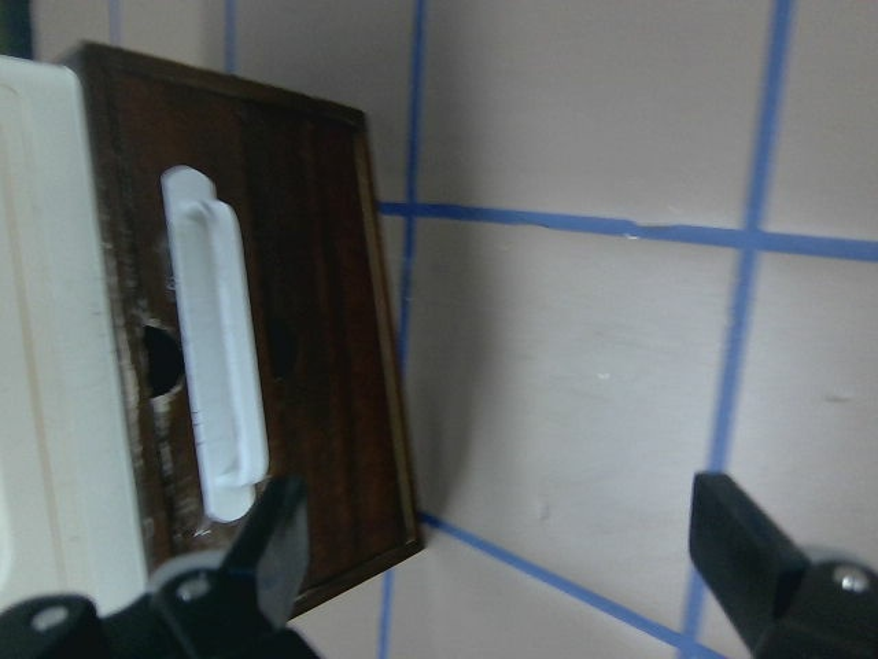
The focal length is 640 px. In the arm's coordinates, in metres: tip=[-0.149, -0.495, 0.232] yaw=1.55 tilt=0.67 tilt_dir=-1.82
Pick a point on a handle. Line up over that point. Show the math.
Handle: pixel (202, 223)
Spot straight below the gripper: (748, 371)
Offset right in the picture: about -0.249 m
Offset up in the picture: about 0.086 m
Picture right, in the arm's axes = (cos(yaw), sin(yaw)) = (cos(1.55), sin(1.55)) = (0.021, 1.000)
Picture up, in the arm's axes = (-sin(yaw), cos(yaw)) = (-1.000, 0.021)
Move = offset right * picture right + offset up * picture up = -0.249 * (0.021, 1.000) + 0.086 * (-1.000, 0.021) = (-0.091, -0.247) m
New position = tip + move = (-0.149, -0.495) + (-0.091, -0.247) = (-0.240, -0.742) m
Length of the move = sqrt((-0.091)^2 + (-0.247)^2) = 0.263 m
Lined up before the move (within 0.02 m)? 0.263 >= 0.02, so no
